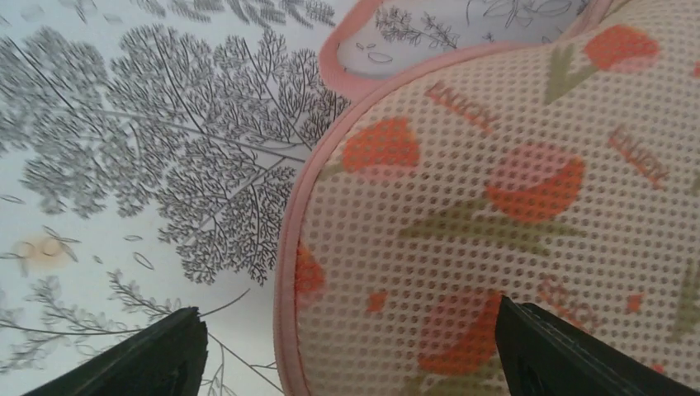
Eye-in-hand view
[request] Would the bag at (499, 181) need to be nudged right or left to be horizontally centred in the image?
[reply] left
[request] do the fingertips undershoot the pink strap at (351, 86) when the gripper goes 20 cm forward? Yes or no?
[reply] no
[request] Judging by depth from the camera, is the bag at (499, 181) farther or closer than the pink strap at (351, 86)?
[reply] closer
[request] which way does the pink strap at (351, 86) move in the image to get to the bag at (499, 181), up or down?
[reply] down
[request] The pink strap at (351, 86) doesn't move. Which way, right or left, does the bag at (499, 181) need to travel in the image to reach it?
[reply] left
